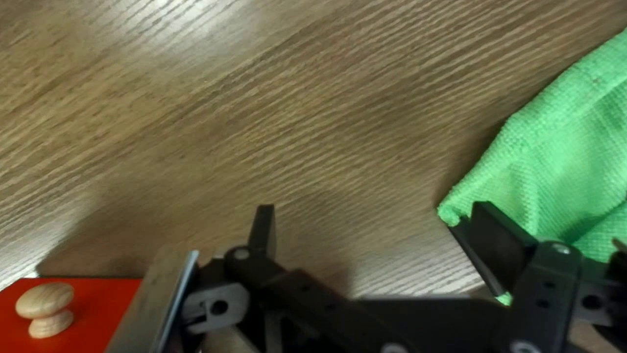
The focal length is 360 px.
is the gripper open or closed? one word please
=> open
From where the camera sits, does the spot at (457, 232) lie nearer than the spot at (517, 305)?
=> No
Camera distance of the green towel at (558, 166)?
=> 19.2 cm
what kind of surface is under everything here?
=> it's a brown surface with a wood grain pattern.
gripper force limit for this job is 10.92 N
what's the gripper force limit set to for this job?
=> 10.92 N
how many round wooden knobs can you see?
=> just one
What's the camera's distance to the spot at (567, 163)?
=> 19.1 cm
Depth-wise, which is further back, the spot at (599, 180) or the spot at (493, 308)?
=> The spot at (599, 180)
